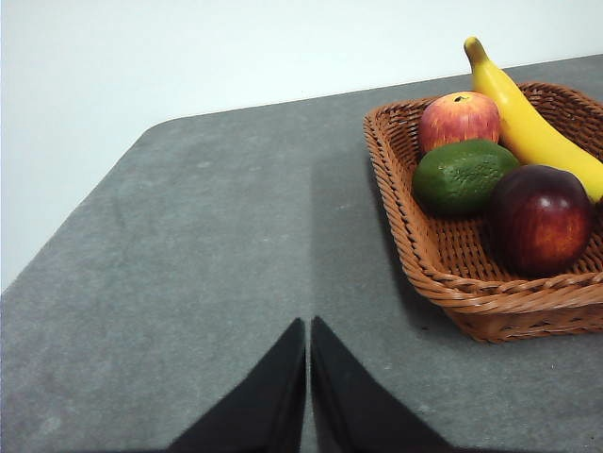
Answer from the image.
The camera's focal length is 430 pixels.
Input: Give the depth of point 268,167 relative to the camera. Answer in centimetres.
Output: around 50.2 centimetres
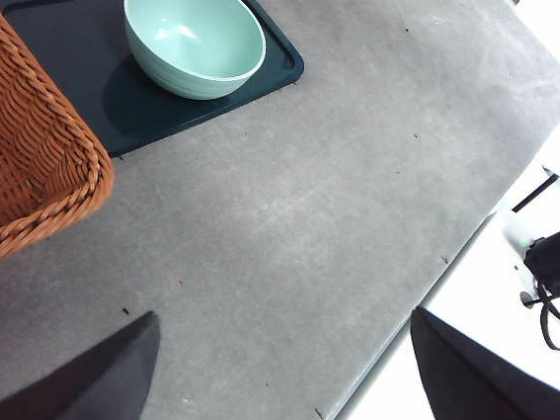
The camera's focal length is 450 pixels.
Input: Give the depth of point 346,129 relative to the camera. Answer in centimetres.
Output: around 49.4 centimetres
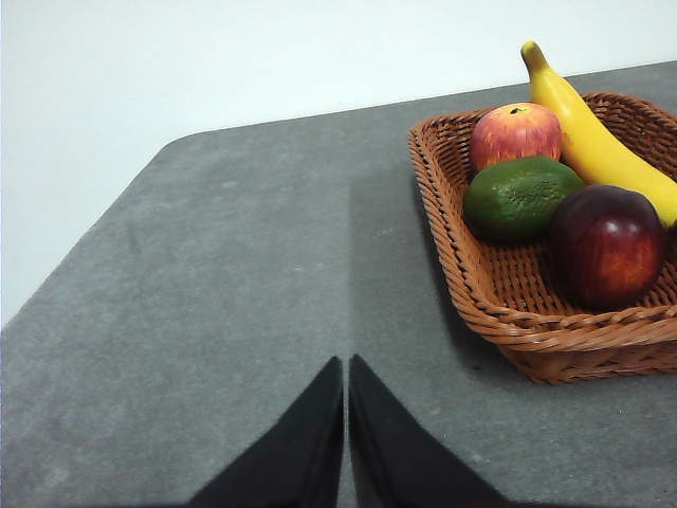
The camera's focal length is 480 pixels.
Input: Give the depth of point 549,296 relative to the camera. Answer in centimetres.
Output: around 28.9 centimetres
